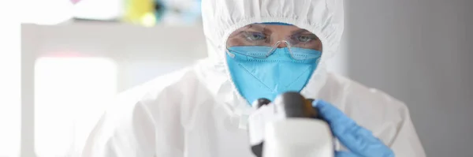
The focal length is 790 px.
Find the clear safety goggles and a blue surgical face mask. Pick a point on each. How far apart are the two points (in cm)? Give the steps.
Clear safety goggles: at (273, 41), depth ~ 114.1 cm
Blue surgical face mask: at (270, 70), depth ~ 112.6 cm
Gap in the image plane ~ 4.3 cm
Depth gap = 114.1 - 112.6 = 1.5 cm
Straight-line distance = sqrt(gap in the image plane**2 + depth gap**2) = sqrt(4.3**2 + 1.5**2) = 4.6 cm
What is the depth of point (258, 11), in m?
1.128
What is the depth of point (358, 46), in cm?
143.3
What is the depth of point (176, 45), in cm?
137.4
